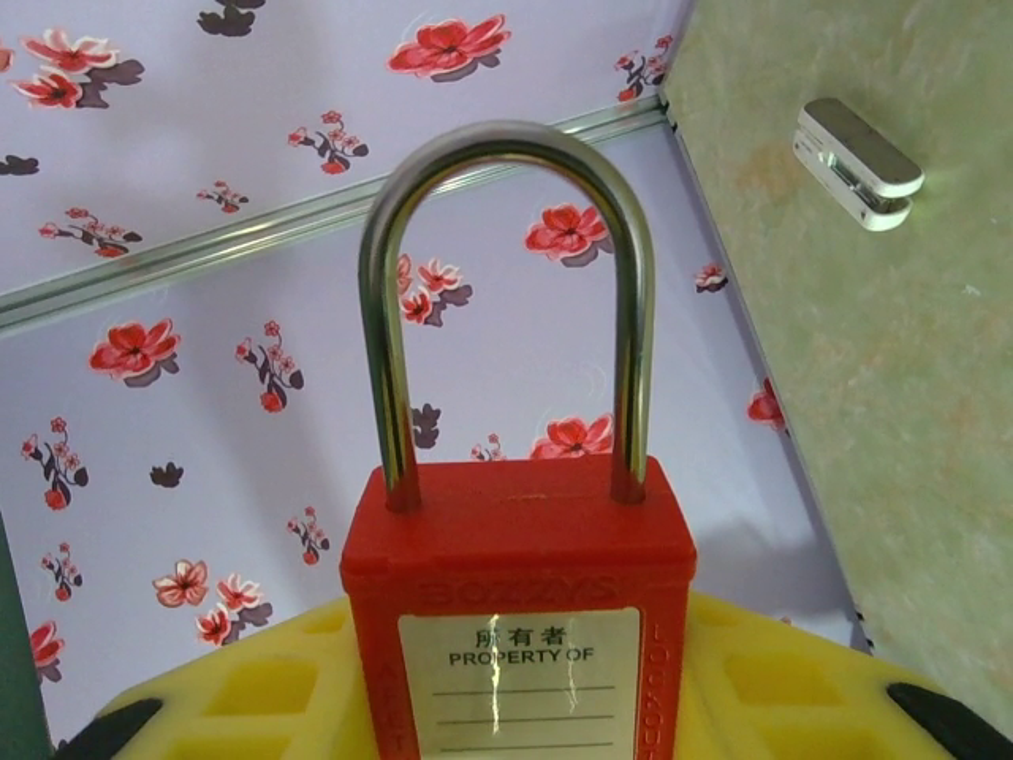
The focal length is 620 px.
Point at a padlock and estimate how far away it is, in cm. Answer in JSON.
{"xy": [518, 589], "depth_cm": 7.0}
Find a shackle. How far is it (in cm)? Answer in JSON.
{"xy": [445, 157], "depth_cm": 6.8}
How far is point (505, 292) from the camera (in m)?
0.79
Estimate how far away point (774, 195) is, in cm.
55.2
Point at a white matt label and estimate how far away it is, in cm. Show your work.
Position in the image: (515, 687)
Edges: (409, 683), (637, 683)
Apparent size = 637 - 409 = 228 px
Actual size ~ 2.8 cm
Depth = focal length * actual size / apparent size = 620 * 2.8 / 228 = 7.6 cm
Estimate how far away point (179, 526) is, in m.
0.77
